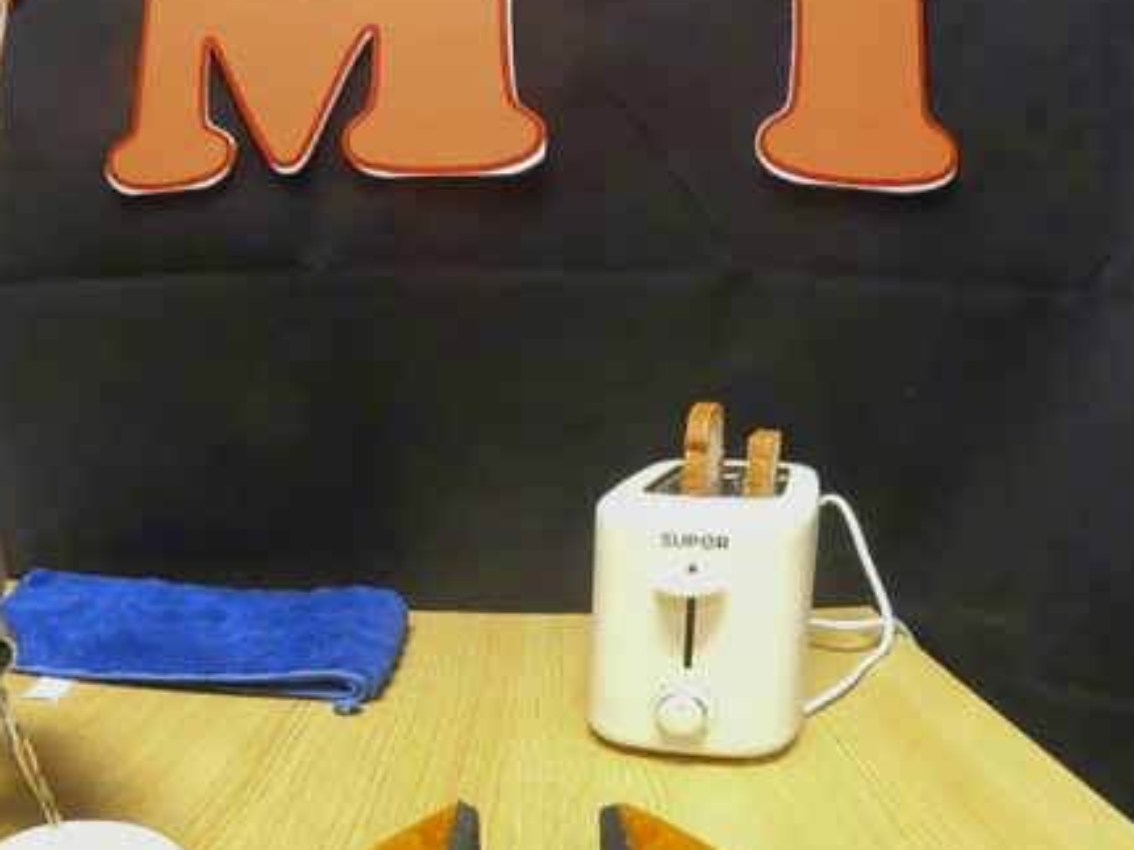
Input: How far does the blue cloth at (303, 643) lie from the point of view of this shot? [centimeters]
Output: About 59.2 cm.
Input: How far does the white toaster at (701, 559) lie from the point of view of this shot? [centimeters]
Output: About 41.9 cm.
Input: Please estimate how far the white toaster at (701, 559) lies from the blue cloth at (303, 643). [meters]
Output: About 0.323 m.
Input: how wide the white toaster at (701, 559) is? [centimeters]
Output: About 11.9 cm.
